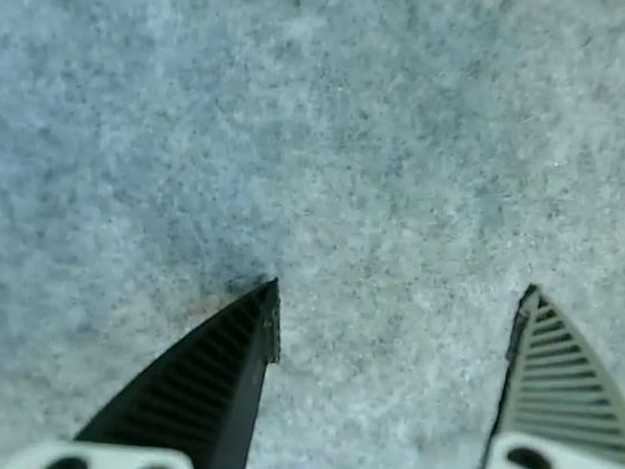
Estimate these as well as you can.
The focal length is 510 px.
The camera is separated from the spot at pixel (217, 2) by 10.6 centimetres.
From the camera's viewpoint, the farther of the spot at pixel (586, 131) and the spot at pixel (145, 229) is the spot at pixel (586, 131).
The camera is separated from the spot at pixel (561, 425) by 8.0 centimetres.
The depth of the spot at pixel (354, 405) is 14.0 centimetres.
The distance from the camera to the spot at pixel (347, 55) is 11.7 centimetres.
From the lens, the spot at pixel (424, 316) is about 14.0 centimetres away.
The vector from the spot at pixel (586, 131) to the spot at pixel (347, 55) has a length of 7.4 centimetres.
